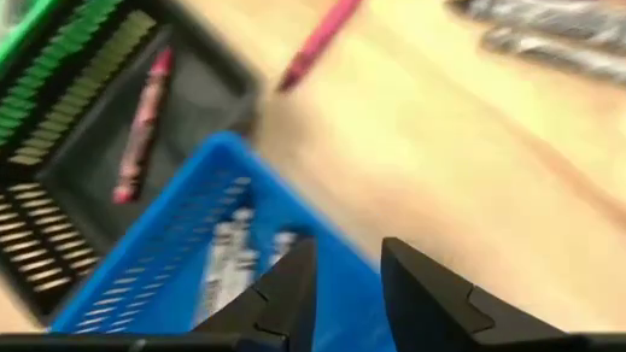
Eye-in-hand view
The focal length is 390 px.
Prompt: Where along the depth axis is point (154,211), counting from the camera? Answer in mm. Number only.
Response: 168

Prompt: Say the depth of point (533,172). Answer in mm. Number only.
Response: 190

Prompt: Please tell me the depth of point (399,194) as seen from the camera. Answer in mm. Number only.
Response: 202

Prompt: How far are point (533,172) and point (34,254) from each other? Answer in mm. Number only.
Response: 257

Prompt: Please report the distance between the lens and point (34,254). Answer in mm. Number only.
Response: 203

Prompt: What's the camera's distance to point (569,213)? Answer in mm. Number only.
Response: 185

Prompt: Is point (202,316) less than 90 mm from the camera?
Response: No.

